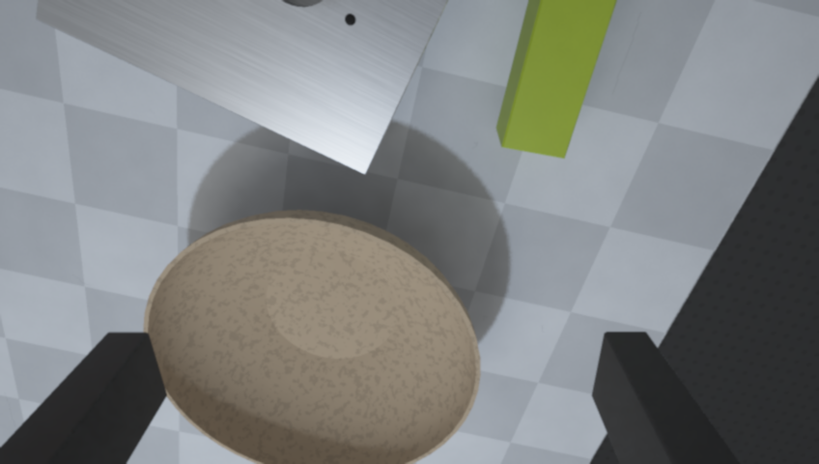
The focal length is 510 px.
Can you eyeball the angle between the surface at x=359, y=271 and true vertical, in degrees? 90°.
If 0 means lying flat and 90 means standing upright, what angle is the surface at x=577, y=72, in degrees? 0°.
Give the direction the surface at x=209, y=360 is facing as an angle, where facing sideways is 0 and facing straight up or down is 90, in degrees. 40°.
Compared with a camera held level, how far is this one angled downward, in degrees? 62°.
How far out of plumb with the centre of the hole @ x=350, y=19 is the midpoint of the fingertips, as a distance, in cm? 6.8 centimetres.
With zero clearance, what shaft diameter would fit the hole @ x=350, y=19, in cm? 0.4 centimetres.
